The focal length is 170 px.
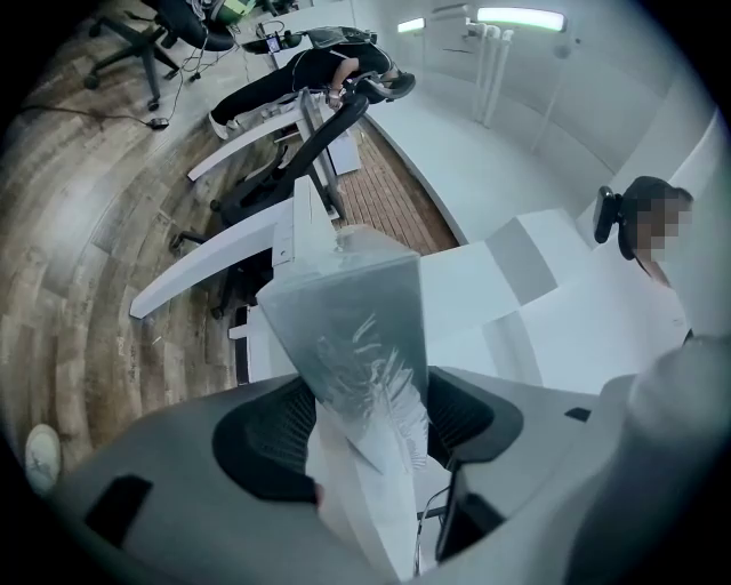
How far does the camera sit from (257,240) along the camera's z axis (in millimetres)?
244

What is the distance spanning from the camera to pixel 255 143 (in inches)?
53.40

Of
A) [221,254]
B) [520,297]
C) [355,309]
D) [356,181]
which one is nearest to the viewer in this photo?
[355,309]

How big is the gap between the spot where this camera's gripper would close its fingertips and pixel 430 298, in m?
0.697

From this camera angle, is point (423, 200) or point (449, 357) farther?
point (423, 200)

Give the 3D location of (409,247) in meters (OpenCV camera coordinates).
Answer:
(0.269, -0.260, 1.080)

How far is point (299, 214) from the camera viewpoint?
19.3cm

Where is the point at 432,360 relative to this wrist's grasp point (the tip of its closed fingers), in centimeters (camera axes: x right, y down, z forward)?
(32.3, 32.2, 70.4)

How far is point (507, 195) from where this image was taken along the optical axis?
3.186 feet

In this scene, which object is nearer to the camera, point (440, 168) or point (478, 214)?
point (478, 214)

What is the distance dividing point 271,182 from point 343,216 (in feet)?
2.061

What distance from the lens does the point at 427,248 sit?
105.8 cm

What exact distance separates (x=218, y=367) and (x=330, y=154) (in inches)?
64.57

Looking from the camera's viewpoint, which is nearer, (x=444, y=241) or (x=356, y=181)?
(x=444, y=241)

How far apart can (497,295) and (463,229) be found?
44.6 cm

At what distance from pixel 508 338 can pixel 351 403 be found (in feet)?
3.572

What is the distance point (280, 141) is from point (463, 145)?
234.8 cm

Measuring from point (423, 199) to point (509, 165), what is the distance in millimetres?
973

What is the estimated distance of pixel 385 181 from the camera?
1339mm

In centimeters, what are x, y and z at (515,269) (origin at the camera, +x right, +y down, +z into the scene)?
(72.5, -9.1, 69.0)

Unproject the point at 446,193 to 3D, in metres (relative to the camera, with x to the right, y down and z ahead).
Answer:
(0.534, -0.644, 1.034)

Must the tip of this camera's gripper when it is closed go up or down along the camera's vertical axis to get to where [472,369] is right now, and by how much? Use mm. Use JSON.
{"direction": "down", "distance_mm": 374}

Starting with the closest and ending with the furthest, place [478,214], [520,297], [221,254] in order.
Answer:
[221,254], [520,297], [478,214]

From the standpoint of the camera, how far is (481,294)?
722mm

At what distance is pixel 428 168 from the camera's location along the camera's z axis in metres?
1.146

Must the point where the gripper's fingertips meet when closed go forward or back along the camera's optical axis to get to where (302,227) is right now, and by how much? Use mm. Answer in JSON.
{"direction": "forward", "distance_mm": 73}

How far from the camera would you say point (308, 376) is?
0.066 m
